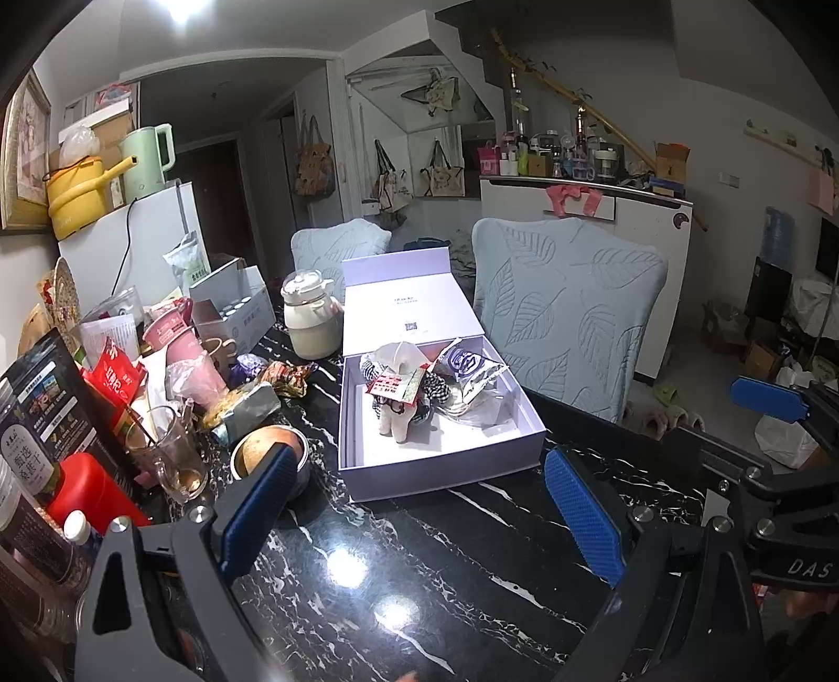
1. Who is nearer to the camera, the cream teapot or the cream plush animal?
the cream plush animal
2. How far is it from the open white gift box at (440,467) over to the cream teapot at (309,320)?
about 36cm
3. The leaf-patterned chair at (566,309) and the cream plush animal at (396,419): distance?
about 45cm
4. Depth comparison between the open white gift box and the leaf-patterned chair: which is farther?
the leaf-patterned chair
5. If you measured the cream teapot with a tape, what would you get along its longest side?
about 16cm
